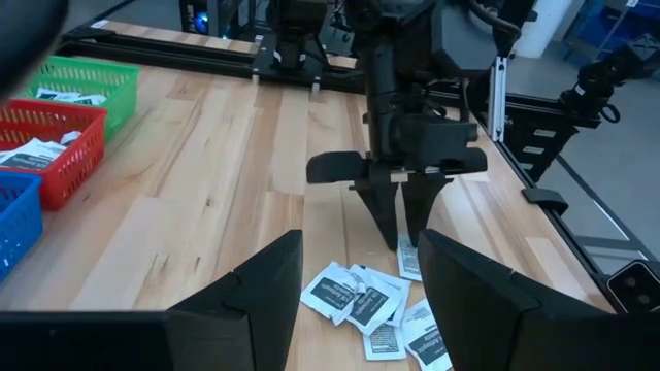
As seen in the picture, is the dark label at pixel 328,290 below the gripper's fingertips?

Yes.

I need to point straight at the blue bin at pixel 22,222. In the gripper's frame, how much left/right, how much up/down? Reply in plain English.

Aligning the claw with the blue bin at pixel 22,222 in the gripper's frame takes 25.4cm left and 5.8cm down.

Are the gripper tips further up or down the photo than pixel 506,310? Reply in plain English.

In the photo, the gripper tips appear further up.

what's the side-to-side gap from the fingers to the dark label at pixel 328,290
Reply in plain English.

The side-to-side move that centers the gripper on the dark label at pixel 328,290 is 1.4cm left.

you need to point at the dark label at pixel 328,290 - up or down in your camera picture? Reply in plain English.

The gripper, to aim squarely at the dark label at pixel 328,290, must move in the image down.

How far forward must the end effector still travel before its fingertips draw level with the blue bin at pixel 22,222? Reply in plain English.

In the gripper's forward direction, the gap from the tips to the blue bin at pixel 22,222 measures 13.7cm.

